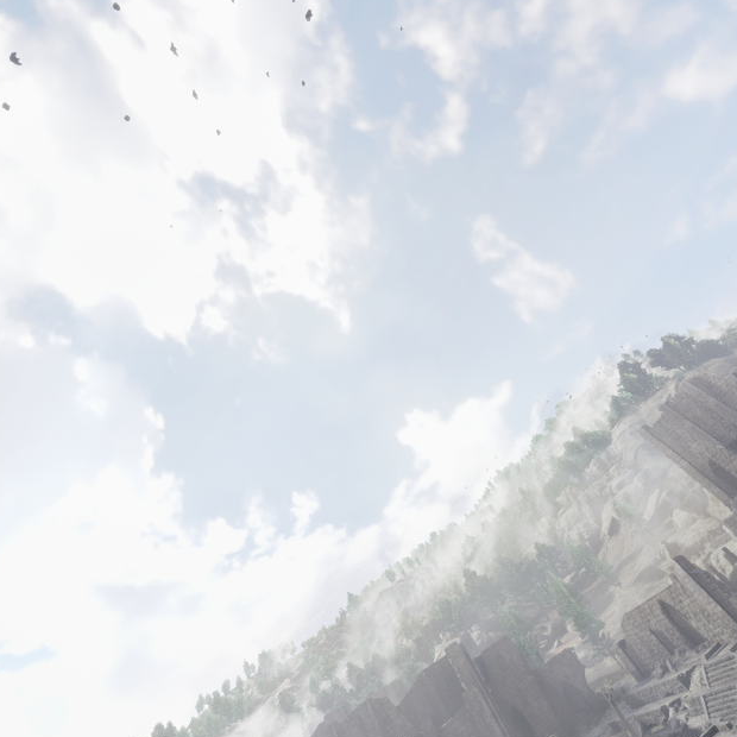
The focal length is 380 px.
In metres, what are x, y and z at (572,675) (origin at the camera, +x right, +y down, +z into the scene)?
(24.61, 37.06, 46.66)

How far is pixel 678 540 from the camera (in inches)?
2777

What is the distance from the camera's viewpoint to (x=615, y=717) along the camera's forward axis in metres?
38.9

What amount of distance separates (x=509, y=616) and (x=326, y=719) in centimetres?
3710

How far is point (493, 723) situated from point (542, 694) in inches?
480

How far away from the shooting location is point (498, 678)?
48063 millimetres

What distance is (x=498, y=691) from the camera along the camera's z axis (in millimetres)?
47389

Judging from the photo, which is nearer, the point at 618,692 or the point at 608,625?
the point at 618,692

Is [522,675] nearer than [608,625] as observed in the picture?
Yes

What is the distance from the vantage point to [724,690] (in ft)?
92.5

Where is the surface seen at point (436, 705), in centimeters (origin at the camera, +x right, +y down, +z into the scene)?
(797, 3938, 4514)

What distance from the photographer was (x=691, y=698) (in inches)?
1201

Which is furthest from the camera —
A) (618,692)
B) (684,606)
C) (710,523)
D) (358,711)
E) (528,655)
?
(710,523)

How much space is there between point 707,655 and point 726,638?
2.24m

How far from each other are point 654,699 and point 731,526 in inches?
850

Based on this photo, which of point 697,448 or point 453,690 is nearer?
point 453,690

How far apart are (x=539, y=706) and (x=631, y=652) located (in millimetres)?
13336

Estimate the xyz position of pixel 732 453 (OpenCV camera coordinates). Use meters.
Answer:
(35.89, 8.32, 37.87)

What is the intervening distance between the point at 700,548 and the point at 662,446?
28.5 m

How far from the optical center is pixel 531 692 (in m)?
46.3

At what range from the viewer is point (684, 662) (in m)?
34.9

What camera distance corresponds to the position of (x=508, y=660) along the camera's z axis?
1915 inches

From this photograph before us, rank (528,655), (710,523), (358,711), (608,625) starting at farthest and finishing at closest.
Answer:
(608,625), (710,523), (528,655), (358,711)
